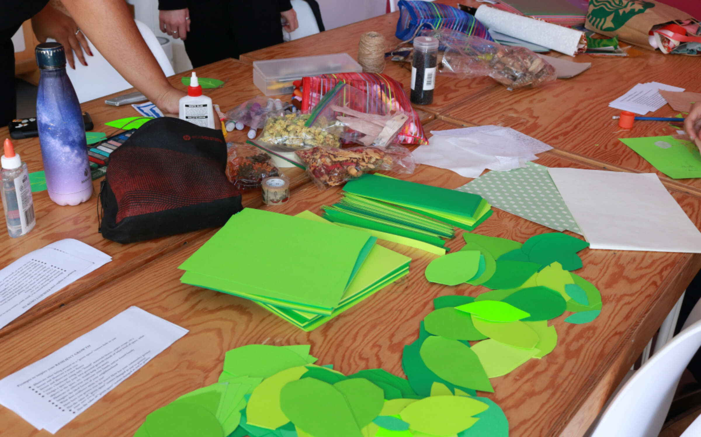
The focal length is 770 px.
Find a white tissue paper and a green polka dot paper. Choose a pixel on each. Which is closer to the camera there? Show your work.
White tissue paper: at (479, 149), depth ≈ 143.2 cm
Green polka dot paper: at (525, 196), depth ≈ 129.3 cm
Depths: 129.3 < 143.2
Closer to the camera: green polka dot paper
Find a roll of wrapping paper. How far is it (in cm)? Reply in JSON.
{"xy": [533, 30], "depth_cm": 199.7}
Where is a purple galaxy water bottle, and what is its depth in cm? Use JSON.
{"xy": [61, 130], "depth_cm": 113.3}
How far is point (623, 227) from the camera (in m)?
1.211
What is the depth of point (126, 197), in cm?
110.4
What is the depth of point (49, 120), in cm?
112.7
